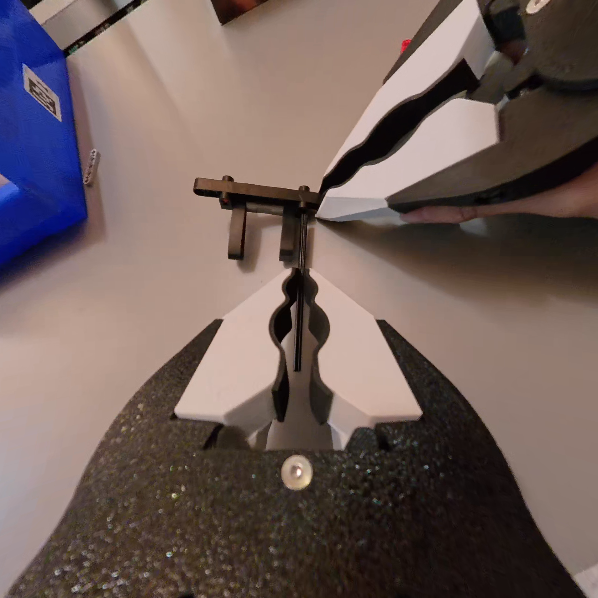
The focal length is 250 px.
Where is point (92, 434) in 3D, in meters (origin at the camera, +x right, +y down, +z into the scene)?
(-0.133, 0.088, 0.164)

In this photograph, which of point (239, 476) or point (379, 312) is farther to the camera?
point (379, 312)

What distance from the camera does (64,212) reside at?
0.20 m

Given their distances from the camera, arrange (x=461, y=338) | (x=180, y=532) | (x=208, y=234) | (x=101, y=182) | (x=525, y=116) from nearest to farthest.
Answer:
(x=180, y=532) < (x=525, y=116) < (x=461, y=338) < (x=208, y=234) < (x=101, y=182)

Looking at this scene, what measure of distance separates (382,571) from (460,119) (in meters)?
0.12

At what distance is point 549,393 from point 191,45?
39.9 centimetres

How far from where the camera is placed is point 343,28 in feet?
0.70

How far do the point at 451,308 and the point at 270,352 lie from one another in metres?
0.11

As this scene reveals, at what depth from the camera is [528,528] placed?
4.6 cm

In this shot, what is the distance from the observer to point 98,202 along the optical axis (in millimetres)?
224

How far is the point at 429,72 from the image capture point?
10.0cm

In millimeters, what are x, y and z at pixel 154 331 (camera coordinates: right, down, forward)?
(-99, 23, 175)

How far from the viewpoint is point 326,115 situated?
192 millimetres

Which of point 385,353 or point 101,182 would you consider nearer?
point 385,353

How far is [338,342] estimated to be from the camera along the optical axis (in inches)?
3.39

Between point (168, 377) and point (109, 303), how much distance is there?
6.21 inches

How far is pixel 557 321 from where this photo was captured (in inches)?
4.85

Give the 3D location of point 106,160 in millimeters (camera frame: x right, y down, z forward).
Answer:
(-179, -129, 237)

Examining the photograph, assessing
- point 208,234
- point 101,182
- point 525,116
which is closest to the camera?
point 525,116

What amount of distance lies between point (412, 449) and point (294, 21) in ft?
1.10

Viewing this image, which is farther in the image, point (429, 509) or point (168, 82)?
point (168, 82)

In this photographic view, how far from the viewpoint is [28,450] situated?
172 mm

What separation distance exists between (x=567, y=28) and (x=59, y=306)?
30.1cm
